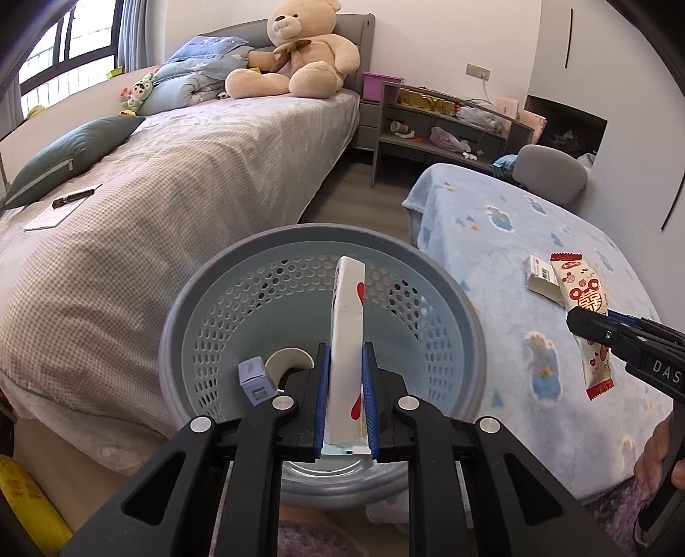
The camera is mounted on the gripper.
- Range to point (128, 272)? Use centimeters. Roughly is fine.
- Approx. 27 centimetres
- How far off is point (276, 419) from whoever took this picture? Use centimeters. Roughly is fine.
- Approx. 7 centimetres
- Quick one: depth of point (421, 131)? Use centimeters. Roughly is fine.
- Approx. 132 centimetres
- What distance separates point (487, 136) from the camera? Use centimeters. Roughly is fine.
- Approx. 122 centimetres
- depth of point (558, 221)
Use centimeters. Roughly is fine.
- Approx. 46 centimetres
